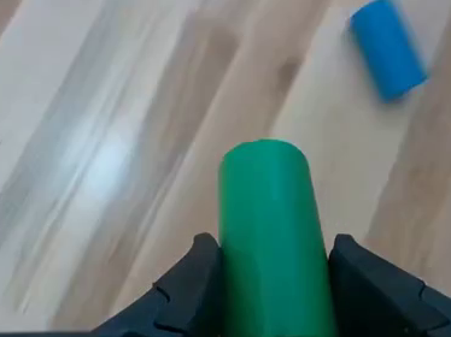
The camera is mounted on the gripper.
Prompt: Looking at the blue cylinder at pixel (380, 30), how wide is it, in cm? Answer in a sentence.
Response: From the image, the width of the blue cylinder at pixel (380, 30) is estimated at 3.1 centimeters.

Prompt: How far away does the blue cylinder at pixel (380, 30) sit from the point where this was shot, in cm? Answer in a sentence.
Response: Relative to the camera, the blue cylinder at pixel (380, 30) sits at a depth of 24.9 centimeters.

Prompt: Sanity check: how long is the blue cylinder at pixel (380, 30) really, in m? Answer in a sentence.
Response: The length of the blue cylinder at pixel (380, 30) is about 0.061 meters.

